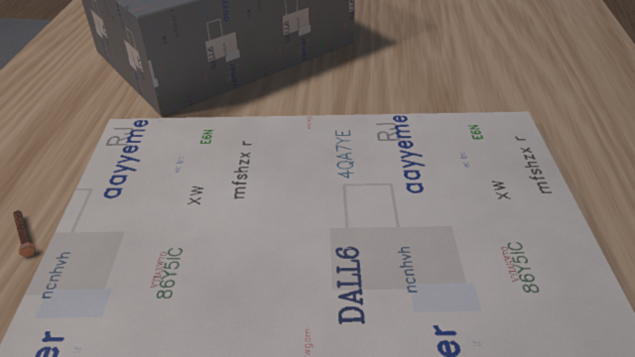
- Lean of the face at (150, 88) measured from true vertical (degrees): 1°
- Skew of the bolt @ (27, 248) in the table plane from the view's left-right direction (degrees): 59°
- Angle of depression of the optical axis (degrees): 41°
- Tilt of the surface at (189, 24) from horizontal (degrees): 90°
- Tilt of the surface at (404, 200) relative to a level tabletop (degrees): 0°
